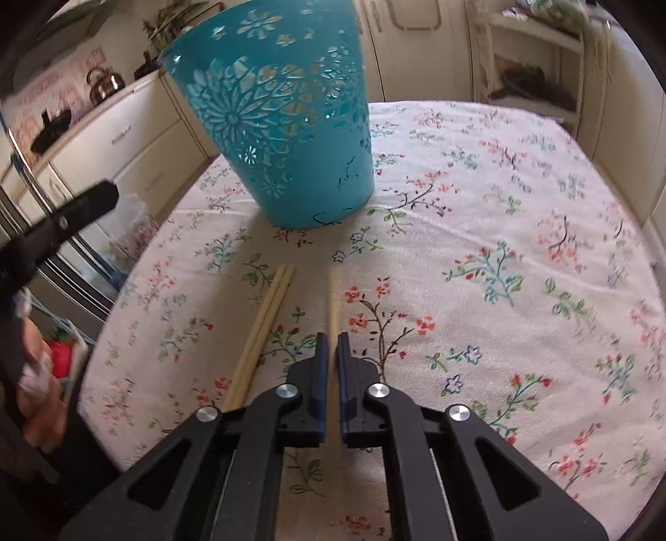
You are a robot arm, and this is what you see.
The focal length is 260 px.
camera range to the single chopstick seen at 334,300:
5.9 inches.
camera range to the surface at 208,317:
6.4 inches.
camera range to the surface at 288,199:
6.5 inches.
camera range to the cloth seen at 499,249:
5.5 inches.
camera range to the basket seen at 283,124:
4.6 inches.
